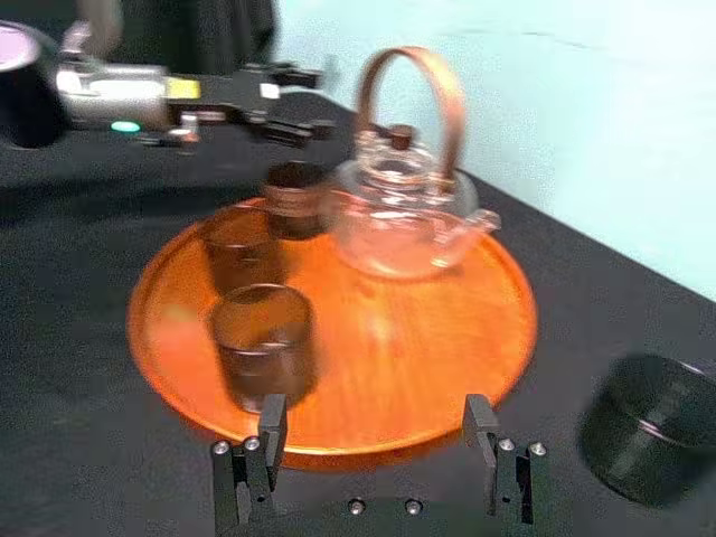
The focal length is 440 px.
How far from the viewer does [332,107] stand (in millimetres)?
831

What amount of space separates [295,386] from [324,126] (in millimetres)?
249

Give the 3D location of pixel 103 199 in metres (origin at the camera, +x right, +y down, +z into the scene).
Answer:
(-0.314, -0.092, 0.534)

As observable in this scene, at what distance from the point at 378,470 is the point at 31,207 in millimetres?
513

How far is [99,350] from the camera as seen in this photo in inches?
13.25

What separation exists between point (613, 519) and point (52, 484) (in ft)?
1.052

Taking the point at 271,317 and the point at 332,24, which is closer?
the point at 271,317

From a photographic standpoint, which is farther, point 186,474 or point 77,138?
point 77,138

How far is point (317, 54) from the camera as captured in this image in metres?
0.870

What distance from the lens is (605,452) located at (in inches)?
10.16

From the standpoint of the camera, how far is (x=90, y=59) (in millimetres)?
360

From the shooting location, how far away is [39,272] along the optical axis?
16.38 inches

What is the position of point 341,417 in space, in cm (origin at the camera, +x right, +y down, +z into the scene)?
(-1.2, 9.4, 28.9)

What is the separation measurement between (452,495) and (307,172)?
347mm

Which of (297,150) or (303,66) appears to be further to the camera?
(303,66)

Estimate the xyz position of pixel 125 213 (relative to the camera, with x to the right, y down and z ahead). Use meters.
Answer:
(-0.273, -0.072, 0.509)

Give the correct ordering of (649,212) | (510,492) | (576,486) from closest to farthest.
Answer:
(510,492) → (576,486) → (649,212)

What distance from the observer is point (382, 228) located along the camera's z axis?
0.376 m

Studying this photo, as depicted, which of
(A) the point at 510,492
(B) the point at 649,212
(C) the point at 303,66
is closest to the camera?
(A) the point at 510,492

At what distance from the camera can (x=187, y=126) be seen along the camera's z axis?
39.7 cm

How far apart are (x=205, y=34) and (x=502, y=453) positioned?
1.126 meters

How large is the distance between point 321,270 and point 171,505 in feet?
0.750

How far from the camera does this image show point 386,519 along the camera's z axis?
11.8 centimetres
